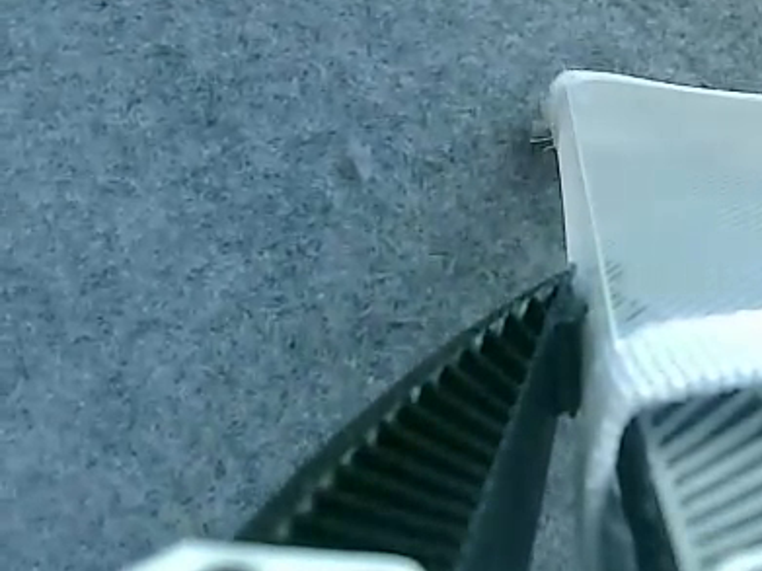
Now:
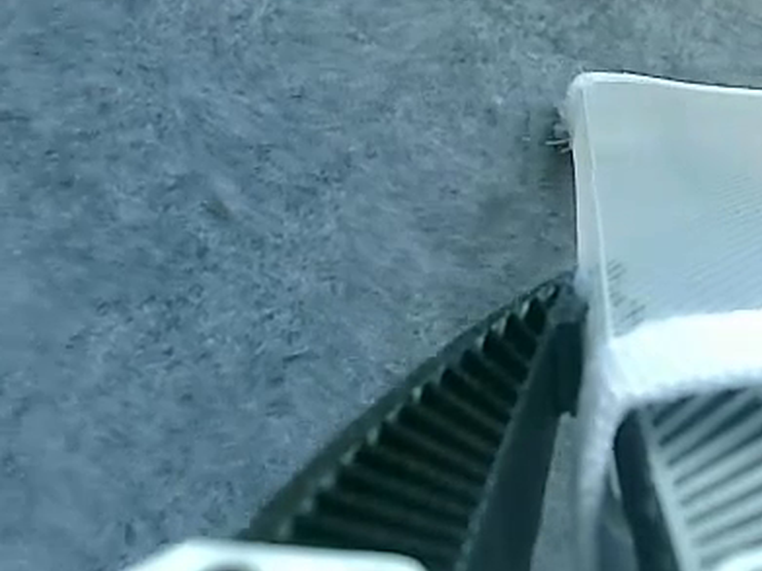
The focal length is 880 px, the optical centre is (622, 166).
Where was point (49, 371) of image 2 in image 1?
[182, 295]
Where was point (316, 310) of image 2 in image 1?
[436, 281]
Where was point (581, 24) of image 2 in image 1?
[722, 47]
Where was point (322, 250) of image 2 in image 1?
[449, 224]
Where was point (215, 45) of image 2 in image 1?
[375, 14]
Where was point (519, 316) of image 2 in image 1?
on the gripper
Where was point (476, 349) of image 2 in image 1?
on the gripper
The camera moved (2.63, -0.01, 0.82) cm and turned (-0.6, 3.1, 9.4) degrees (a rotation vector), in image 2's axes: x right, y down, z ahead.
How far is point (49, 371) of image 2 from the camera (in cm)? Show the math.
Same point in image 1: (182, 295)
Lens distortion: small
With the camera's turn undone = (182, 295) rotated by (0.6, -3.1, -9.4) degrees = (149, 365)
Parallax in x = 149 − 49 = 100 px
Pixels from centre = 149 − 622 = -473 px
Depth = (focal length × move right − pixels from centre × move ahead) / parallax = (880 × 2.63 − (-473) × 0.82) / 100 = (2314.4 − (-387.86)) / 100 = 2702.26 / 100 = 27.0 cm
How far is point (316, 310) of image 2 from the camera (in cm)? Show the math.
Same point in image 1: (436, 281)
Lens distortion: small
With the camera's turn undone = (436, 281) rotated by (0.6, -3.1, -9.4) degrees = (407, 306)
Parallax in x = 407 − 316 = 91 px
Pixels from centre = 407 − 622 = -215 px
Depth = (focal length × move right − pixels from centre × move ahead) / parallax = (880 × 2.63 − (-215) × 0.82) / 91 = (2314.4 − (-176.3)) / 91 = 2490.7 / 91 = 27.4 cm
